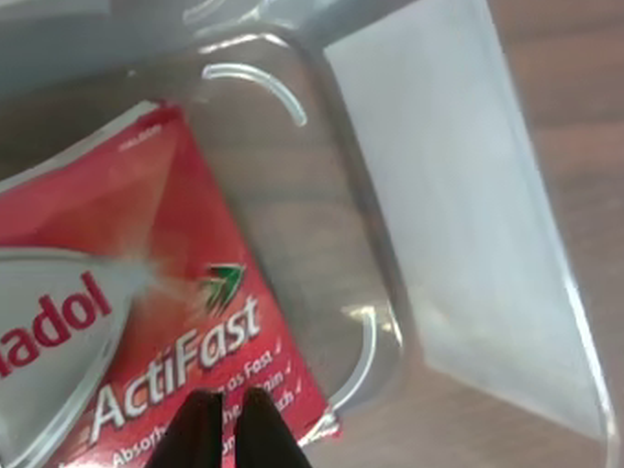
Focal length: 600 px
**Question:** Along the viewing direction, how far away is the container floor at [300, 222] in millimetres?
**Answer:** Roughly 166 millimetres.

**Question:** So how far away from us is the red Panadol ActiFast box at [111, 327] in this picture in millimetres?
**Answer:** Roughly 103 millimetres.

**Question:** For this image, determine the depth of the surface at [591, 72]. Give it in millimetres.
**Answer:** Roughly 202 millimetres.

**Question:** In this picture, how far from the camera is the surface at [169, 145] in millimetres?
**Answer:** Roughly 109 millimetres.

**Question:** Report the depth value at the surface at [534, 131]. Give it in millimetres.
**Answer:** Roughly 195 millimetres.

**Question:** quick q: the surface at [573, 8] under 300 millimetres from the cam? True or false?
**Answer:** True.

